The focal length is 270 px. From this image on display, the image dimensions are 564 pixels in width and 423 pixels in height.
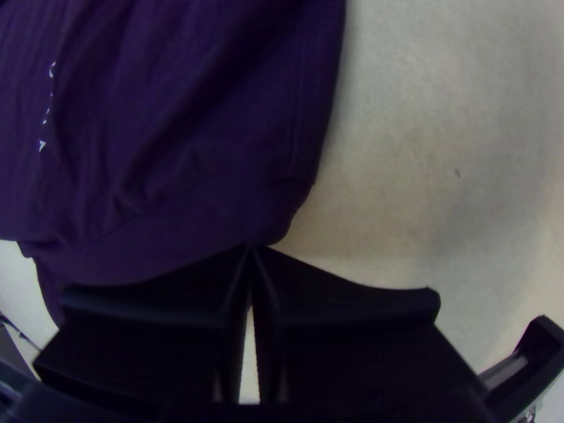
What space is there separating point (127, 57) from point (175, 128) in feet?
0.157

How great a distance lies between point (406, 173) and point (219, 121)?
0.257ft

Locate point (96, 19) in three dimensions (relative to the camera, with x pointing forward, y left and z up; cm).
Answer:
(8.8, 9.6, 9.9)

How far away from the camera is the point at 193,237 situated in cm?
12.0

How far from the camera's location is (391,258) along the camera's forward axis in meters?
0.113

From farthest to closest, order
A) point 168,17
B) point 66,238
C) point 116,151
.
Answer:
point 66,238 > point 116,151 > point 168,17

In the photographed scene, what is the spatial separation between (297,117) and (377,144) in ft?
0.109

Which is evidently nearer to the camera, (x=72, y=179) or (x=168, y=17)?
(x=168, y=17)

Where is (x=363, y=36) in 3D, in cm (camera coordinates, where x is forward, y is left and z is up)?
(8.6, -3.4, 6.7)

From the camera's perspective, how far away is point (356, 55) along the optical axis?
0.089 meters

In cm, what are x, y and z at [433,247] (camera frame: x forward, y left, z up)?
(10.9, -6.9, -1.8)

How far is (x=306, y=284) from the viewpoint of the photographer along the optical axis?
59 millimetres

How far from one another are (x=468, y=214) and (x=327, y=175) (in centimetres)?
7.0

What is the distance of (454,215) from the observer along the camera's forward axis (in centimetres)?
10.3

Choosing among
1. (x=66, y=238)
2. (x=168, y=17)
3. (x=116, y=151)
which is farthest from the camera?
(x=66, y=238)

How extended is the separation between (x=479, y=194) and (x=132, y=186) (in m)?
0.162

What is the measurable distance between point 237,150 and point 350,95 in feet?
0.161

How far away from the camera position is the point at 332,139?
100 mm

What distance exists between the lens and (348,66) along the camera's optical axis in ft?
0.297

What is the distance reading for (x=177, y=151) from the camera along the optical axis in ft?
0.349

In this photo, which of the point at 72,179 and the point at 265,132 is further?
the point at 72,179

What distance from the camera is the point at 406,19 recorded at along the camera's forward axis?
0.080 metres
